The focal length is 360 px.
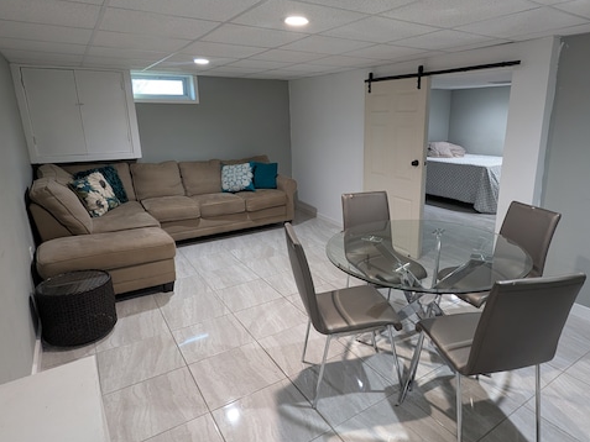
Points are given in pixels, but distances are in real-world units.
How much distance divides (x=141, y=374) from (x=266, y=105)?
420 cm

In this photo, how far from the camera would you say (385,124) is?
3751mm

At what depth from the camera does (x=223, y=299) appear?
10.1ft

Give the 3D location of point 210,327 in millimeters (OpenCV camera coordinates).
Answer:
(-591, 768, 2686)

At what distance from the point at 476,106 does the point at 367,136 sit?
13.1 feet

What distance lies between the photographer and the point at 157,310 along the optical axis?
297 cm

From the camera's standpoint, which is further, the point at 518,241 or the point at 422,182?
the point at 422,182

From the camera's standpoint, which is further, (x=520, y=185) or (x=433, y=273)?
(x=520, y=185)

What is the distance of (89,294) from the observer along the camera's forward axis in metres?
2.51

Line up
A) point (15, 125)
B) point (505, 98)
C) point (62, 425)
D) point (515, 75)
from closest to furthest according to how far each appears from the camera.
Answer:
point (62, 425)
point (515, 75)
point (15, 125)
point (505, 98)

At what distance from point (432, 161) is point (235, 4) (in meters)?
4.91

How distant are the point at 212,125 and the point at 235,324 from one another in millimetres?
3324

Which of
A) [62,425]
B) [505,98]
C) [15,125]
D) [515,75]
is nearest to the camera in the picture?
[62,425]

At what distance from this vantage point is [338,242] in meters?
2.51

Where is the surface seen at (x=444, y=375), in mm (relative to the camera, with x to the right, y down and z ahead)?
(886, 910, 2047)

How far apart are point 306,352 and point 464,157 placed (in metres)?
5.27

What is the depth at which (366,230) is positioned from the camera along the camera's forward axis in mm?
2737

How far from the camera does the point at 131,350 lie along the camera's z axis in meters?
2.49

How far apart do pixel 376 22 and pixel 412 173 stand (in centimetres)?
184

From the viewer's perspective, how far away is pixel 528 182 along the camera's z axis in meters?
2.59

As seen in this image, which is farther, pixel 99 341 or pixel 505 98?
pixel 505 98

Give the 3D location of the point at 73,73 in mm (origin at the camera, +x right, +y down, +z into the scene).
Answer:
(-2315, -1574, 3988)

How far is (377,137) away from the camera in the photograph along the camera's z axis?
389cm
